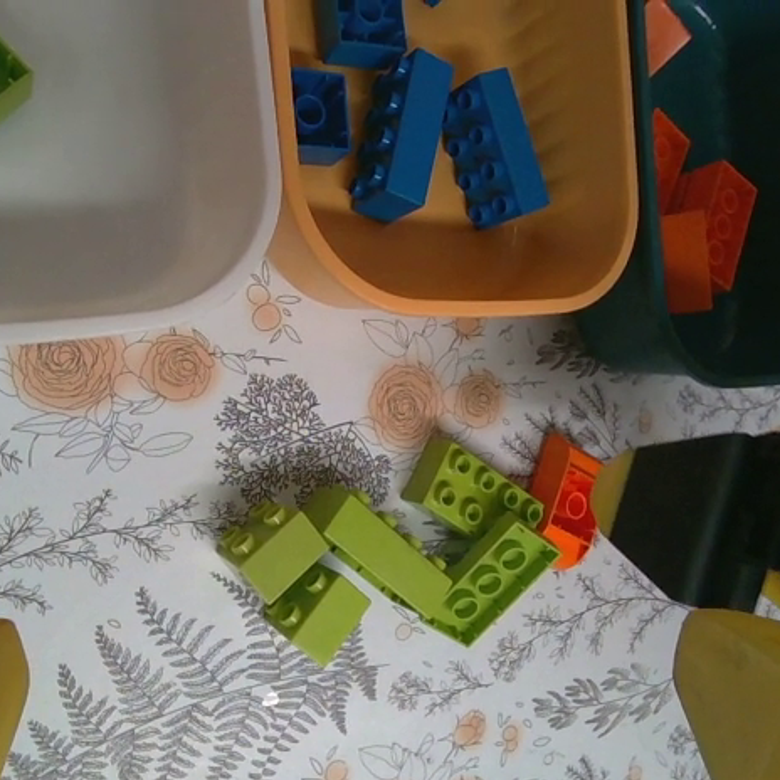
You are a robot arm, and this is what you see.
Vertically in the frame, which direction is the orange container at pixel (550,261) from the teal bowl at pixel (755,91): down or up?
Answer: down
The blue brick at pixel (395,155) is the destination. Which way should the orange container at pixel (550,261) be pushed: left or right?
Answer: left
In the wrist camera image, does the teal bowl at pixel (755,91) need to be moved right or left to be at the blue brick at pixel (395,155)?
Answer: left
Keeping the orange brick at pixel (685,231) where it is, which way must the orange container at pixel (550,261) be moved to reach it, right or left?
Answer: right
